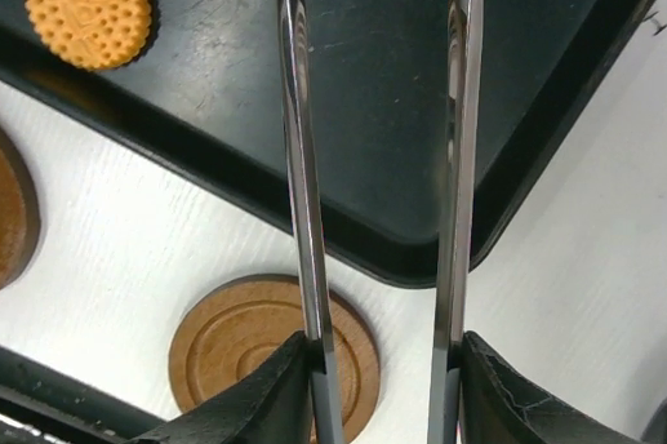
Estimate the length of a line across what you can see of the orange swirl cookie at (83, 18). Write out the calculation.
True size ~ 4.9 cm
Edge pixels: (30, 18), (150, 18)
Apparent size = 150 - 30 = 120 px
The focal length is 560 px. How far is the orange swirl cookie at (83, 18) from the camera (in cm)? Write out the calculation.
Distance from the camera = focal length * true size / apparent size = 560 * 4.9 / 120 = 22.9 cm
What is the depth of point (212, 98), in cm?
24.9
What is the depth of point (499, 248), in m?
0.28
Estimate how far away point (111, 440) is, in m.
0.32
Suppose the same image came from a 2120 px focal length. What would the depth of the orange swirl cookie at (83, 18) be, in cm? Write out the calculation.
Distance from the camera = focal length * true size / apparent size = 2120 * 4.9 / 120 = 86.6 cm
